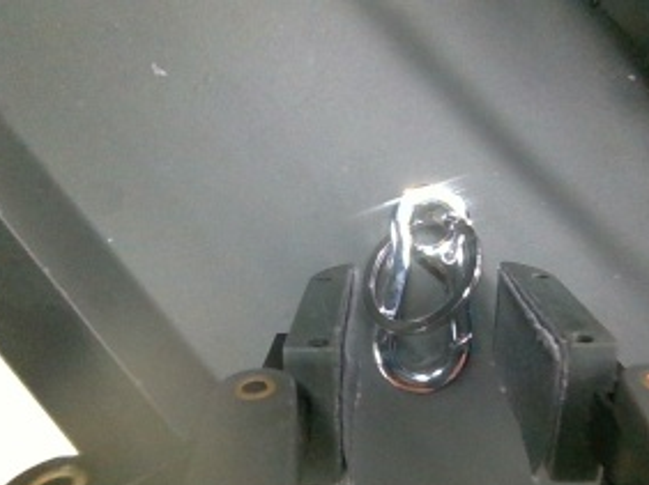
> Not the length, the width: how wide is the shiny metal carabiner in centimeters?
2.2
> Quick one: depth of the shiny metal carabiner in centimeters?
10.7
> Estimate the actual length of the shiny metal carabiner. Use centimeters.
5.0
